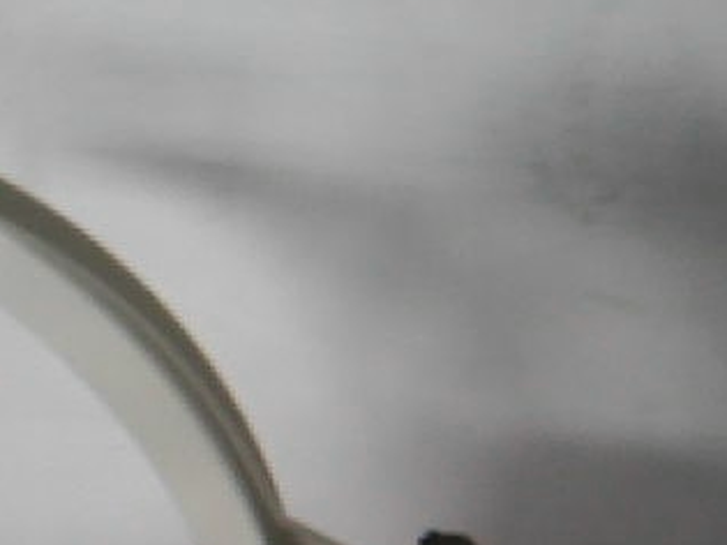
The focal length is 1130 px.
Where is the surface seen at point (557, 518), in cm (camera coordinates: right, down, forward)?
(3.0, 3.8, 17.6)

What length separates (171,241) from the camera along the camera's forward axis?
177mm

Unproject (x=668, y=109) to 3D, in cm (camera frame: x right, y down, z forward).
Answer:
(4.5, -2.4, 17.2)

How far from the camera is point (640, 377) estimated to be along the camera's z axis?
0.174 metres

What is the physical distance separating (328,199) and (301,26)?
1.04 inches

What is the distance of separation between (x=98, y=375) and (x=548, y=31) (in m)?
0.103

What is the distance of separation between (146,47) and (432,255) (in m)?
0.054

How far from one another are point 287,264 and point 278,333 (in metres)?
0.011

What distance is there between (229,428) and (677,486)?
0.099m

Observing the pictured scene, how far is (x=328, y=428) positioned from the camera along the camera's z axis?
0.177 m

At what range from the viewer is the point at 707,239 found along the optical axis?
172mm

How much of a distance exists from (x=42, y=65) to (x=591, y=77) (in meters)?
0.084

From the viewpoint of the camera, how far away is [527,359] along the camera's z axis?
0.175 m

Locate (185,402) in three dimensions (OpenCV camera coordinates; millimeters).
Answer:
(-15, 11, 93)

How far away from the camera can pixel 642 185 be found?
0.566 ft

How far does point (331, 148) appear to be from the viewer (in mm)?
175

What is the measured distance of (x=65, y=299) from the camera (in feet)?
0.303

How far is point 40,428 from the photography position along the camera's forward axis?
0.179 meters
